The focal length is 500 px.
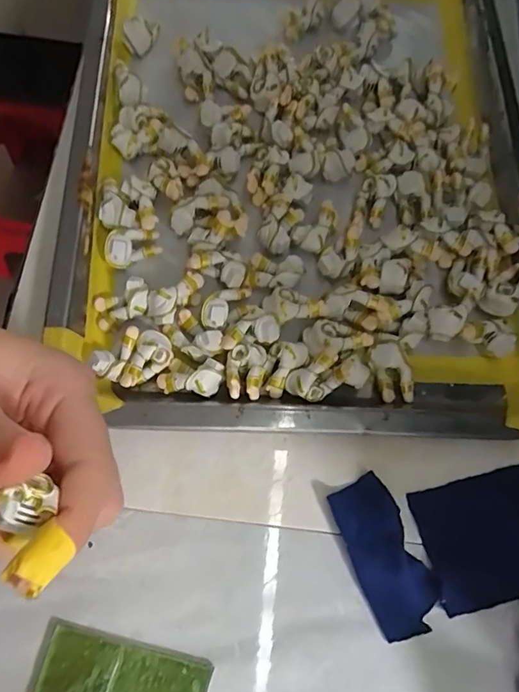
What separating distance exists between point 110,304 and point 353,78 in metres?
0.202

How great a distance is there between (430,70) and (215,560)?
1.028 ft

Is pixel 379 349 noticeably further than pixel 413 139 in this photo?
No

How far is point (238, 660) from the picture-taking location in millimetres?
200

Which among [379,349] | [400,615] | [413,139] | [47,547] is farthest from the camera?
[413,139]

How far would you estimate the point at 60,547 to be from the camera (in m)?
0.128

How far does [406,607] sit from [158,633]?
0.111 m

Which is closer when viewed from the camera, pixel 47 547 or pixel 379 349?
pixel 47 547

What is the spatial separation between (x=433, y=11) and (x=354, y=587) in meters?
0.380

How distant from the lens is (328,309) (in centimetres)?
26.3

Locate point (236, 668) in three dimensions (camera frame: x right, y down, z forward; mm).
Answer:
(-10, 139, 198)

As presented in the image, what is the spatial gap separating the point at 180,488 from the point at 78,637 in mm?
77

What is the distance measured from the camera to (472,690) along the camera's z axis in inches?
8.14

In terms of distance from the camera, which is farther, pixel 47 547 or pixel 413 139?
pixel 413 139

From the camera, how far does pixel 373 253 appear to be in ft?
0.908

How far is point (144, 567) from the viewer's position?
21.5 centimetres

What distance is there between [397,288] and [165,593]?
19.2cm

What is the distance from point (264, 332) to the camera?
251 millimetres

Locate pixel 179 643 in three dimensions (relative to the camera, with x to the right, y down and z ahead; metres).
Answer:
(-0.035, 0.132, 0.202)

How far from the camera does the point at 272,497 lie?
0.233 metres

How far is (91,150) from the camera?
0.950ft

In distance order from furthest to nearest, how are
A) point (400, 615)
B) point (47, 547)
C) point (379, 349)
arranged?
point (379, 349) > point (400, 615) > point (47, 547)

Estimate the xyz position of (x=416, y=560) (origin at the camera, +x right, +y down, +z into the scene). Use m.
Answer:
(0.072, 0.101, 0.227)
